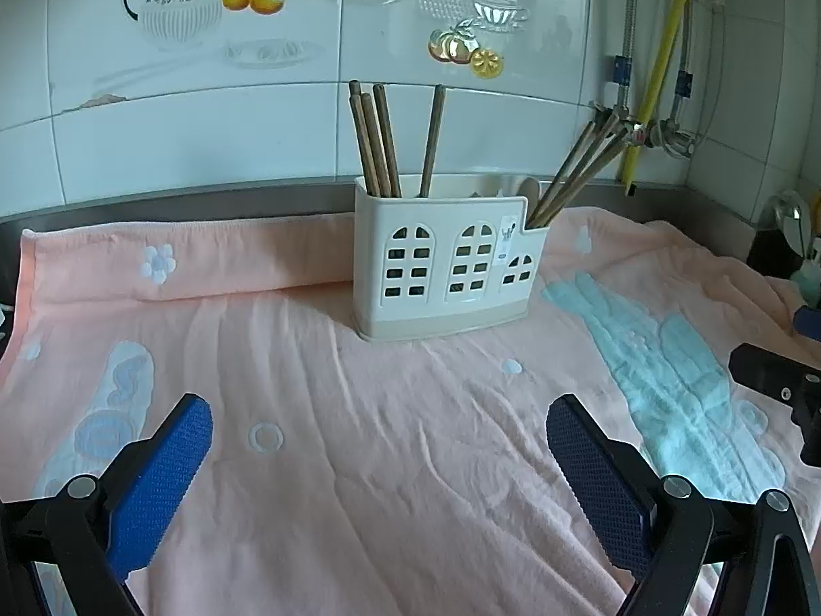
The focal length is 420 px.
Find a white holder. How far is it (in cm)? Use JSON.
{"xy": [444, 262], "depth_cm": 37.0}
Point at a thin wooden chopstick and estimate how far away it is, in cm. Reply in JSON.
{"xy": [380, 112], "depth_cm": 27.0}
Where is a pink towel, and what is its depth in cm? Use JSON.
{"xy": [414, 523], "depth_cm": 23.5}
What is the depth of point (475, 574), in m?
0.202
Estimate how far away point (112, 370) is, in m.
0.329
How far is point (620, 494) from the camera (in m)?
0.066
